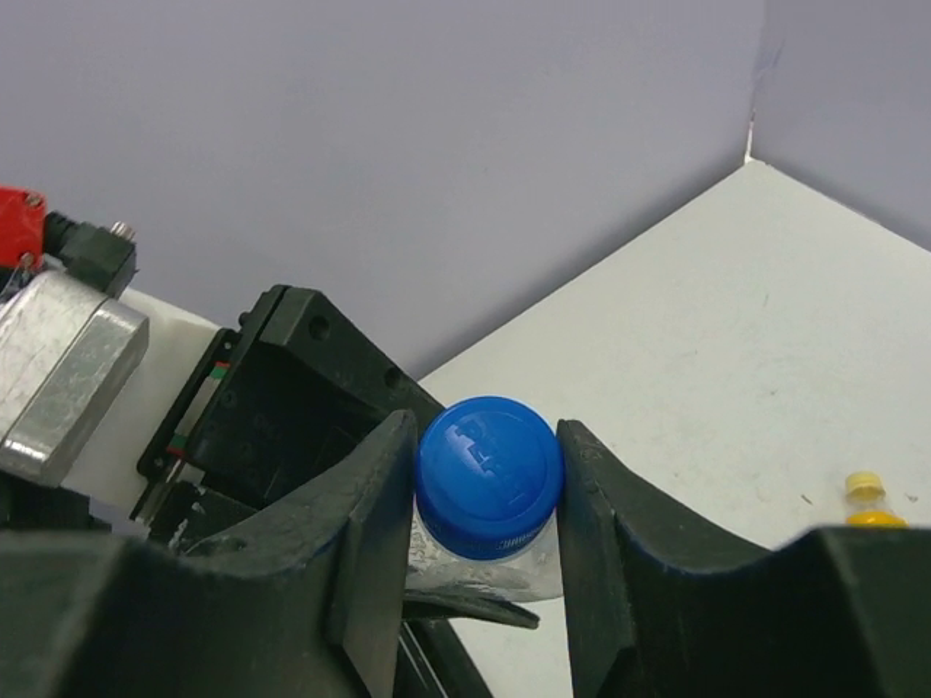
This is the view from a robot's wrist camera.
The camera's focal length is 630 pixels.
Find the left/right offset of the blue cap relative to the tips of the gripper. Answer in meters. Answer: 0.002 metres right
